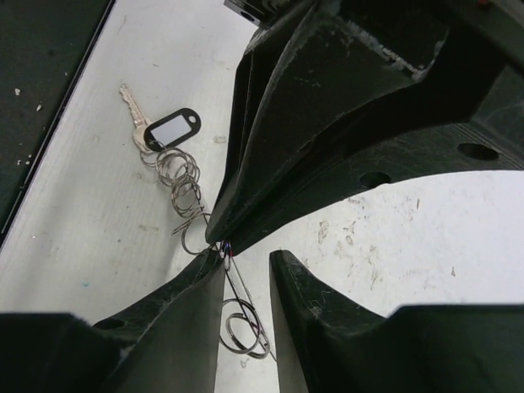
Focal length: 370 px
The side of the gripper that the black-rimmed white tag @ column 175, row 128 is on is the left.
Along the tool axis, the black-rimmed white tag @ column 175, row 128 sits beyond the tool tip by 0.134 m.
